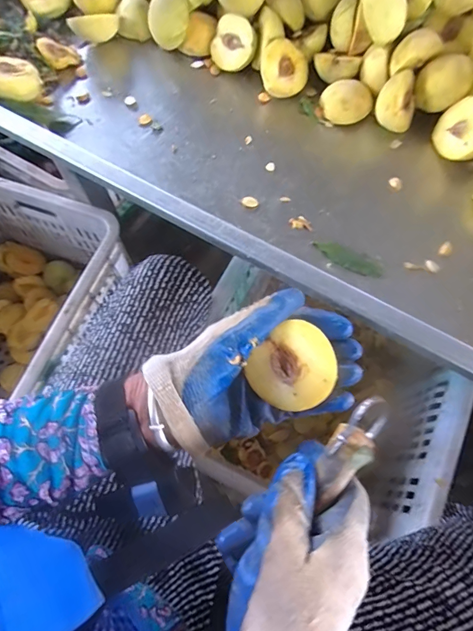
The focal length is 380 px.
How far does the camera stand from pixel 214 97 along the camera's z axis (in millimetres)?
516

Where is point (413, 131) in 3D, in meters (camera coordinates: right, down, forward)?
(0.233, -0.242, 0.498)

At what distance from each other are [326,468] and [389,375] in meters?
0.53

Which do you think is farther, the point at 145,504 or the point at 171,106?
the point at 171,106

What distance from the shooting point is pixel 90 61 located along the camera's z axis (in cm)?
55.0

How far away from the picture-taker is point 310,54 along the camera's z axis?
51.0cm

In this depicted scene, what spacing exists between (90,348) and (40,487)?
161 mm

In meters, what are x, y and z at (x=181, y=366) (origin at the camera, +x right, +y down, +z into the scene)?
(-0.038, 0.034, 0.259)

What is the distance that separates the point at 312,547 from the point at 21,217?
718mm

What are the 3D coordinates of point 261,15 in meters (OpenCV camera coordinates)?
(0.033, -0.394, 0.498)

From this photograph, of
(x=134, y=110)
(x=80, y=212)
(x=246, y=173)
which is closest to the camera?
(x=246, y=173)

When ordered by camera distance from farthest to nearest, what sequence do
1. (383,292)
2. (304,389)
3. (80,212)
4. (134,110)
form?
(80,212)
(134,110)
(383,292)
(304,389)

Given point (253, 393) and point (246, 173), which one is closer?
point (253, 393)

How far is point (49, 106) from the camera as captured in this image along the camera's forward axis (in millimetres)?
511

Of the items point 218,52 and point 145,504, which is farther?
point 218,52

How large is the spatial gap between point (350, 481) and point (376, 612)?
0.563ft

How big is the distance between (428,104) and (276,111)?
7.42 inches

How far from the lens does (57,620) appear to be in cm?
19.2

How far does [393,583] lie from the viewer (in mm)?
326

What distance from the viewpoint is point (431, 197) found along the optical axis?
1.485ft

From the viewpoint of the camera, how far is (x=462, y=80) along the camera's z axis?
1.451 feet

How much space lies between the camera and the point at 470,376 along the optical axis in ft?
1.01

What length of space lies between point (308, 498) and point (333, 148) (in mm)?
425
